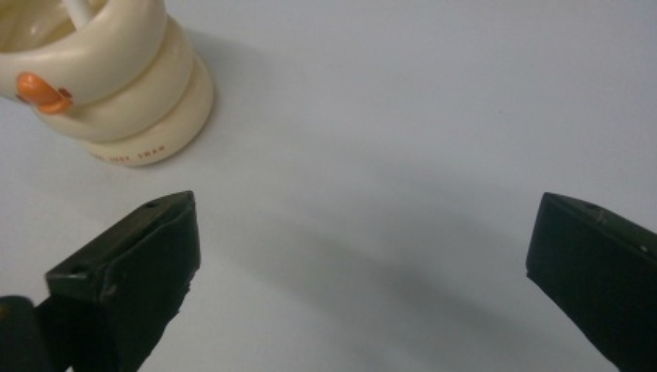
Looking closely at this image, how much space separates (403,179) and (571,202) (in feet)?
0.45

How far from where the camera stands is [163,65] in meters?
0.19

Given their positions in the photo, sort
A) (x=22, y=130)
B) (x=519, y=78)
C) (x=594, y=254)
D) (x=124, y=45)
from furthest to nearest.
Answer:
1. (x=22, y=130)
2. (x=519, y=78)
3. (x=124, y=45)
4. (x=594, y=254)

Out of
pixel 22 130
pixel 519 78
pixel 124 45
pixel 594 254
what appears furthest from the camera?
pixel 22 130

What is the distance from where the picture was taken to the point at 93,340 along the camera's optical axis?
57mm

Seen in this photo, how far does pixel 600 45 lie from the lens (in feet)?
0.78

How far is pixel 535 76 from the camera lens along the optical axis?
0.764ft

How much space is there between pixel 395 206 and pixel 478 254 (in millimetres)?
53

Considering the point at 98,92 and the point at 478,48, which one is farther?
the point at 478,48

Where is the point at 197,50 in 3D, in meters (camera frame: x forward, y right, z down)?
(0.285, -0.111, -0.115)

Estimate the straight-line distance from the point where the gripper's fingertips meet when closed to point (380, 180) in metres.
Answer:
0.10

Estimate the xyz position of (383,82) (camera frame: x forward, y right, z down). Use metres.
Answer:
(0.247, 0.041, -0.075)

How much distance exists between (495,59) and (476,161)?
0.287 feet

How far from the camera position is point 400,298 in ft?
0.60

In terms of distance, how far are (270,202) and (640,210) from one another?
8.42 inches

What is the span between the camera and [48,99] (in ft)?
0.53

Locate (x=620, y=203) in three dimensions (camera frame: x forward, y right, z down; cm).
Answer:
(18.9, 16.6, 1.0)

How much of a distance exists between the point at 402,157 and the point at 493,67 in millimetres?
99

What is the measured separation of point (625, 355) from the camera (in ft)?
0.21

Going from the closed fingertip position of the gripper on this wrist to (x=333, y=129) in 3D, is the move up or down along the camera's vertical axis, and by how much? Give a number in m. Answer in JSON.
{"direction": "up", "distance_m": 0.046}

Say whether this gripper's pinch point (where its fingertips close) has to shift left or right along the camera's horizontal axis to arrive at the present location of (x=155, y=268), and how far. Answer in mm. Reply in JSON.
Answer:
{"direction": "left", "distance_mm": 44}

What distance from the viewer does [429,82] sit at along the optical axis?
9.51 inches

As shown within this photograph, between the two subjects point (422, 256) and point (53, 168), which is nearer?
point (422, 256)

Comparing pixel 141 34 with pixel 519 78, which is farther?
pixel 519 78

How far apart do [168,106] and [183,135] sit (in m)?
0.03

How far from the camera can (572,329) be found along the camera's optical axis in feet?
0.55

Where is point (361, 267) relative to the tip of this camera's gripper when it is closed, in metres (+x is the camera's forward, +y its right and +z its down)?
(0.081, 0.011, 0.040)
